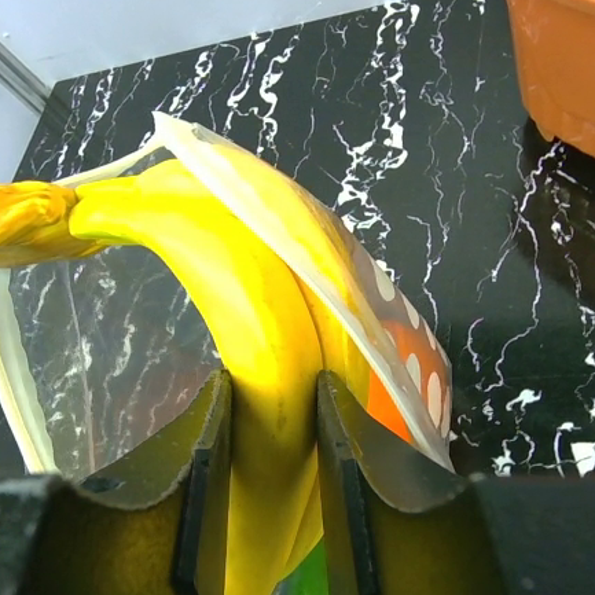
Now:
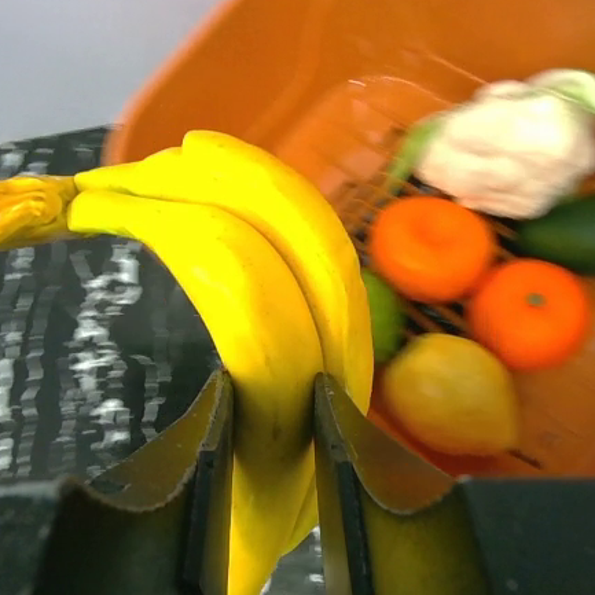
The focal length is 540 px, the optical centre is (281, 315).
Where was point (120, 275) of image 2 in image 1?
[388, 141]
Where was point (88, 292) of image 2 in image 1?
[350, 158]
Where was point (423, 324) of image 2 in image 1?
out of view
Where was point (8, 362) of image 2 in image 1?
hidden
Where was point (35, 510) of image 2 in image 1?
on the gripper
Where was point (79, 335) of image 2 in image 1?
[339, 200]
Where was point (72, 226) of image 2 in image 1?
moved
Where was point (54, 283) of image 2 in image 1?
[309, 153]
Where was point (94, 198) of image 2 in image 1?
moved
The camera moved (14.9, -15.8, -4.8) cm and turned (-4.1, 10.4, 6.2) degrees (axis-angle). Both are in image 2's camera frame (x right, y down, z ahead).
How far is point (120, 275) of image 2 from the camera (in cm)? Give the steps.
In image 1: (388, 141)
Lens distortion: small
With the camera's turn undone = (388, 141) rotated by (4.1, -10.4, -6.2) degrees = (269, 95)
Disparity in y = 95 - 275 = -180 px
Pixels from centre = 95 - 315 = -220 px
Depth = (focal length * move down - pixels from centre * move ahead) / disparity = (540 * (-15.8) - (-220) * (-4.8)) / (-180) = (-8532 - 1056) / (-180) = -9588 / (-180) = 53.3 cm
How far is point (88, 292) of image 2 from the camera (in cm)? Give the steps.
In image 1: (350, 158)
Lens distortion: small
With the camera's turn undone = (350, 158) rotated by (4.1, -10.4, -6.2) degrees = (232, 114)
Disparity in y = 114 - 292 = -178 px
Pixels from centre = 114 - 315 = -201 px
Depth = (focal length * move down - pixels from centre * move ahead) / disparity = (540 * (-15.8) - (-201) * (-4.8)) / (-178) = (-8532 - 964.8) / (-178) = -9496.8 / (-178) = 53.4 cm
